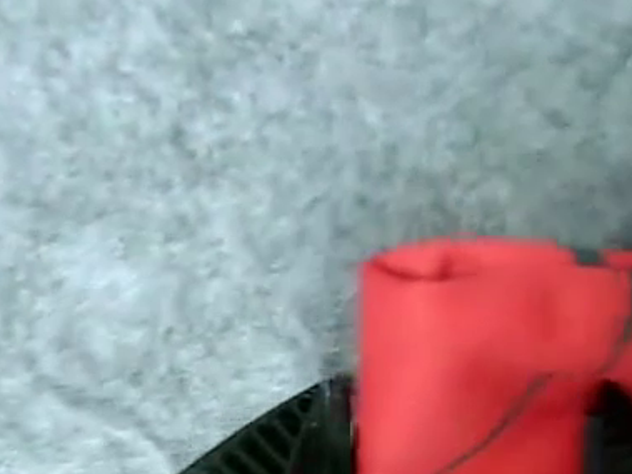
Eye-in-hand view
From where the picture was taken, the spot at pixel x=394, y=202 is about 11.1 centimeters away.
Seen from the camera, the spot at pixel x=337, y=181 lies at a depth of 11.1 centimeters.
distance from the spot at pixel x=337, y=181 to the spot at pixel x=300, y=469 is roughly 4.2 centimeters
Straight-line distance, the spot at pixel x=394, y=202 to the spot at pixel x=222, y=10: 3.5 centimeters.
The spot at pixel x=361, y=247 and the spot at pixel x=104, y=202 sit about 3.8 centimeters from each other.
